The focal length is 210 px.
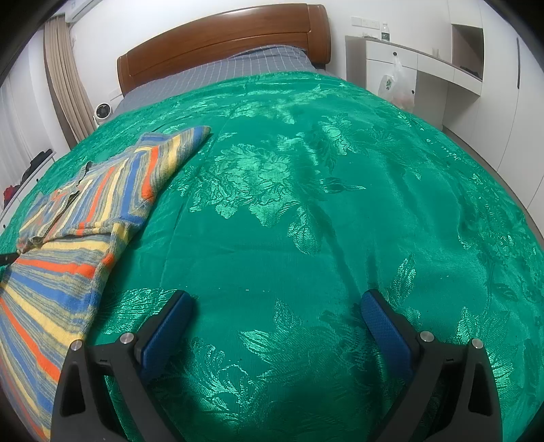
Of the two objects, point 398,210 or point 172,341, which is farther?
point 398,210

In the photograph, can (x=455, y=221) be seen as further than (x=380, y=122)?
No

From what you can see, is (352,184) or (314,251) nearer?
(314,251)

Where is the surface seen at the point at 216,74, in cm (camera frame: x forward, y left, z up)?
(94.5, 35.0, 94.0)

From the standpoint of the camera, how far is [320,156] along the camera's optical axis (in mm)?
164

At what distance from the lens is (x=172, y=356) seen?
3.02 inches

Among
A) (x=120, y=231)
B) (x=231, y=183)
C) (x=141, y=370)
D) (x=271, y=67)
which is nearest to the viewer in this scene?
(x=141, y=370)

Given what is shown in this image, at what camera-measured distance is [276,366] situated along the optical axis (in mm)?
73

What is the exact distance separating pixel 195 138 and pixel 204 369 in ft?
0.741

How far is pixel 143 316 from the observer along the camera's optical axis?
3.56 inches

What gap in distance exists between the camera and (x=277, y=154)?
0.177 m

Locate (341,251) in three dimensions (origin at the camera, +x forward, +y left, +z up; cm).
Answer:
(10.5, -3.4, -0.9)

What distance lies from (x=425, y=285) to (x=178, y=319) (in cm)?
11.8

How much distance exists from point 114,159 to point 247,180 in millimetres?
278

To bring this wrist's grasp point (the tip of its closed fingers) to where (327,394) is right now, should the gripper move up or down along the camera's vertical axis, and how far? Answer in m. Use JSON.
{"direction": "down", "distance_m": 0.027}

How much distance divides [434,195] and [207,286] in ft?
0.517

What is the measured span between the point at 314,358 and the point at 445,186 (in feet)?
0.491

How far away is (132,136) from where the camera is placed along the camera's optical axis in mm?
343

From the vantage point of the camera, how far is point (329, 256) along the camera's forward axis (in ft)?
0.342

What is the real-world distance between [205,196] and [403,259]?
0.139m

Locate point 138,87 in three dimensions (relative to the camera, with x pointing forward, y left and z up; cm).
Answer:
(113.2, 113.0, 120.2)

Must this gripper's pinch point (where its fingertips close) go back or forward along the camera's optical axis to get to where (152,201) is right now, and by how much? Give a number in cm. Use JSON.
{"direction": "forward", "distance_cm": 2.6}

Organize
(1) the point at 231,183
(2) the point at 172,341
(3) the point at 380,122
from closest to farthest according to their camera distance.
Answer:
(2) the point at 172,341, (1) the point at 231,183, (3) the point at 380,122

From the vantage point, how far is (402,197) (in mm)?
118

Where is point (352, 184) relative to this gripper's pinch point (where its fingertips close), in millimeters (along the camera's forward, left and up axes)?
(5, -51, 70)

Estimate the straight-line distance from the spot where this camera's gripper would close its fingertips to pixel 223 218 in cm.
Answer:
5.8

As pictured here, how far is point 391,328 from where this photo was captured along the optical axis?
2.51 inches
